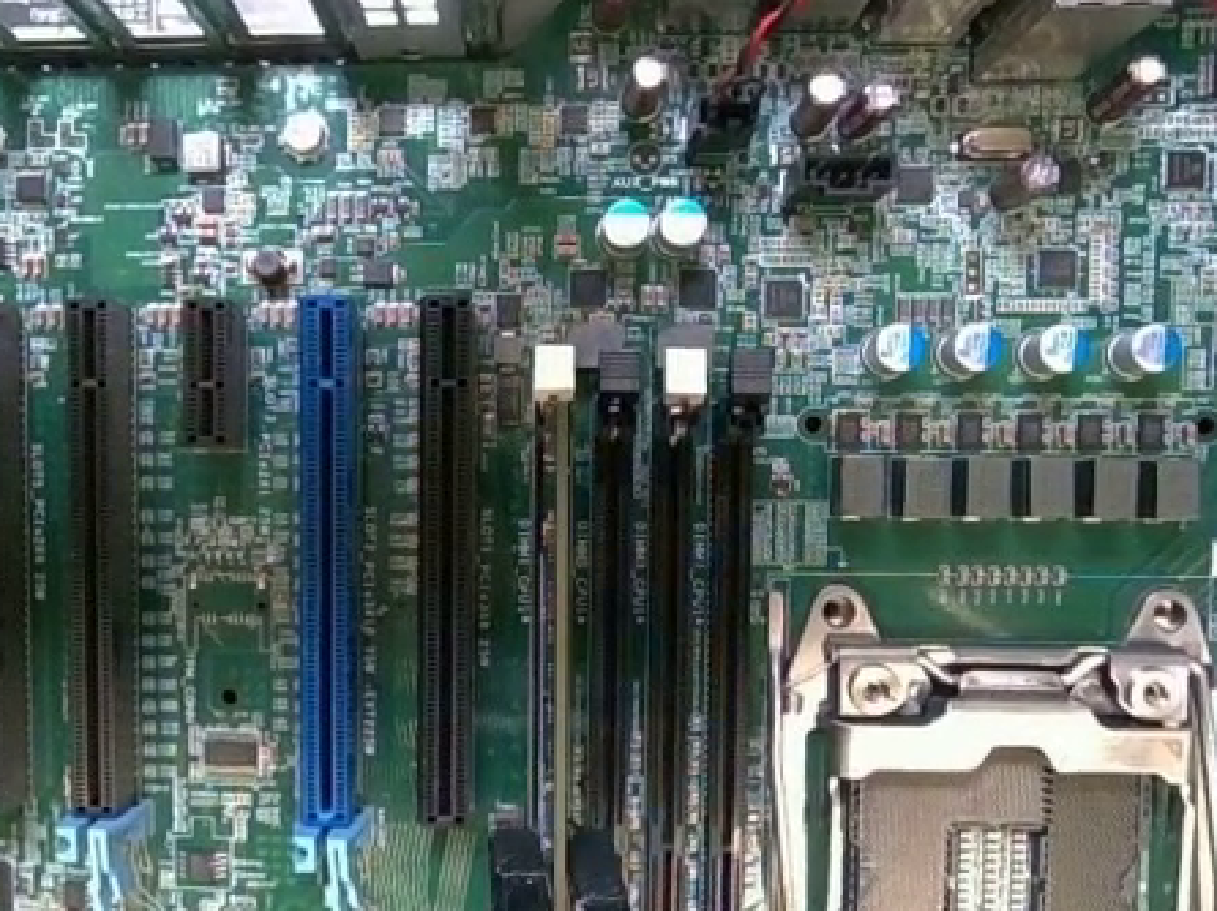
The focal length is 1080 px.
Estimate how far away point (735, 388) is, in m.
0.167
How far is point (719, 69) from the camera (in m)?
0.183
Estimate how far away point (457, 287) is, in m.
0.188
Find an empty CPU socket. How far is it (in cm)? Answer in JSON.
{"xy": [1000, 833], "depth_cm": 18.4}
